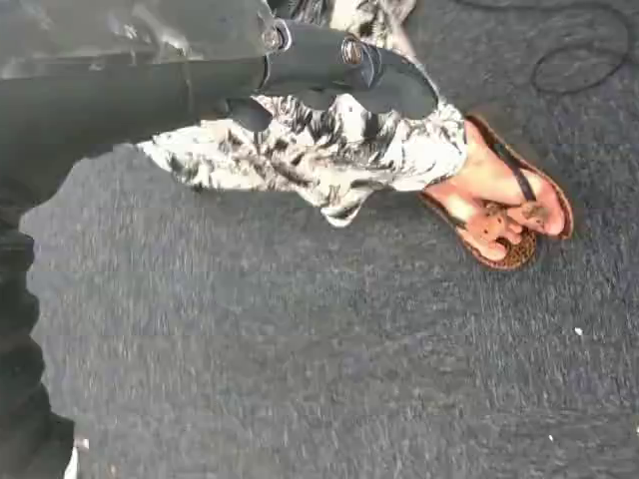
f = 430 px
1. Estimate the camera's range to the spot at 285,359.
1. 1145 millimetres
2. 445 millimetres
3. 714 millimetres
3
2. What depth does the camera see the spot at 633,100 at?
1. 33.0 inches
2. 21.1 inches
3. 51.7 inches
2
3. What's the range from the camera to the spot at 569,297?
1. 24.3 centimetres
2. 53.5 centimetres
2
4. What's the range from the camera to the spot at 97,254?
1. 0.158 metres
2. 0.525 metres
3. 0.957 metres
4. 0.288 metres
3
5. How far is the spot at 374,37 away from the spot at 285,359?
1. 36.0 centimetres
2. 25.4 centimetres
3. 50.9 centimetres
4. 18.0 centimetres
3
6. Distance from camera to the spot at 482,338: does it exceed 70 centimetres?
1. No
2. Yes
1
